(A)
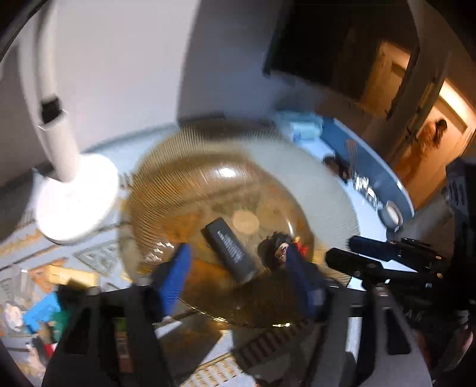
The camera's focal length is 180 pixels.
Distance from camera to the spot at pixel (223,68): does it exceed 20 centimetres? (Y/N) Y.
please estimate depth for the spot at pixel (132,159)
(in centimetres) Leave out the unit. 26.8
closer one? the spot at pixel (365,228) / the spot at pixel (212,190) spot at pixel (212,190)
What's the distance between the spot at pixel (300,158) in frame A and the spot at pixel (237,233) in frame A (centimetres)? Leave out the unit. 16.0
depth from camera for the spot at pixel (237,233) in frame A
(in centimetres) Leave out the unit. 23.2
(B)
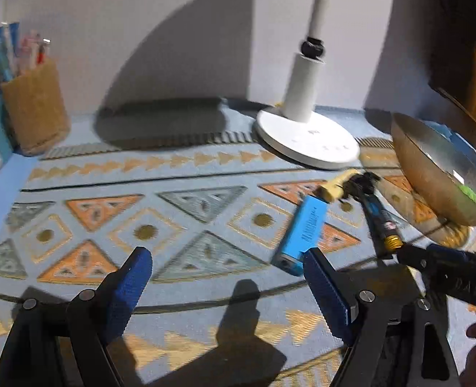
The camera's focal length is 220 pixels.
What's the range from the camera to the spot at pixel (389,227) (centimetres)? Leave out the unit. 18.0
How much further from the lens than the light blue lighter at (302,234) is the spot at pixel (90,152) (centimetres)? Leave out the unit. 6.0
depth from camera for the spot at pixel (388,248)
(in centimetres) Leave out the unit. 17.1
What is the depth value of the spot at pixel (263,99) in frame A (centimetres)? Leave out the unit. 38.7
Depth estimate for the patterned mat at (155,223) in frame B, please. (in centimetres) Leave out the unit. 17.1
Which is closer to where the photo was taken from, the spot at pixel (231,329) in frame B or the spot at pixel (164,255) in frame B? spot at pixel (231,329) in frame B
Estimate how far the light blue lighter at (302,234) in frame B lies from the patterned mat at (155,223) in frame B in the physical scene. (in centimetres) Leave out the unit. 11.8
